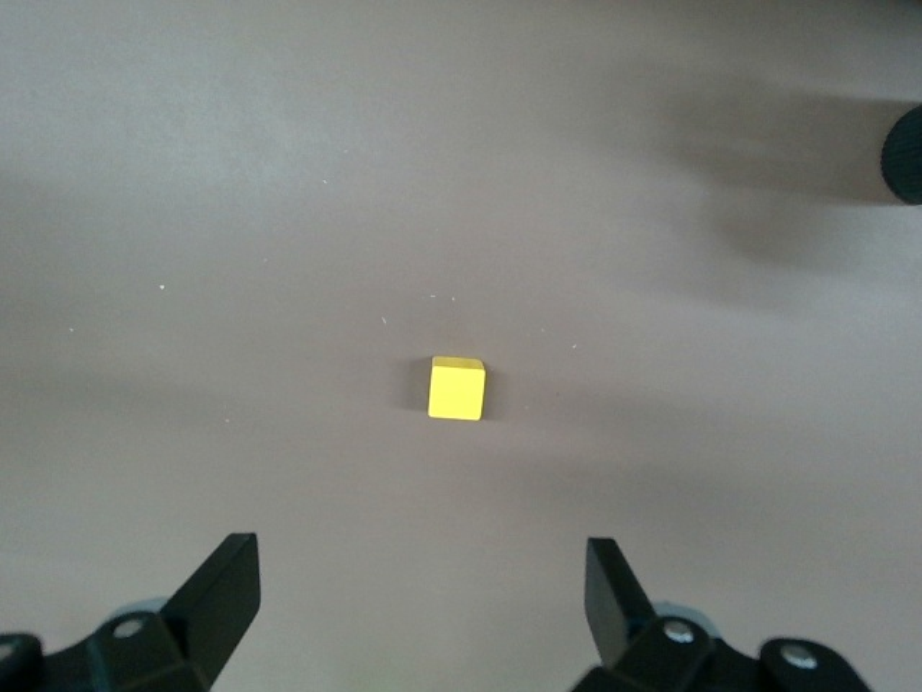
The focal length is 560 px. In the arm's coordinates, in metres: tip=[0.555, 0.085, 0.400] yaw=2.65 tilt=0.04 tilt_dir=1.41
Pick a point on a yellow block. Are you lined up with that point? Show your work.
Yellow block: at (458, 378)
Spot straight below the gripper: (444, 345)
Error right in the image ≈ 0.014 m
Error up in the image ≈ -0.023 m
Image right, in the arm's axes = (cos(yaw), sin(yaw)) = (cos(2.65), sin(2.65)) = (-0.882, 0.472)
Image up, in the arm's axes = (-sin(yaw), cos(yaw)) = (-0.472, -0.882)
Move = error right * image right + error up * image up = 0.014 * (-0.882, 0.472) + (-0.023) * (-0.472, -0.882) = (-0.001, 0.027) m
Goal = tip + move = (0.555, 0.085) + (-0.001, 0.027) = (0.554, 0.112) m
Distance to move = sqrt((-0.001)^2 + 0.027^2) = 0.027 m
Lined up (within 0.02 m)? 0.027 >= 0.02, so no
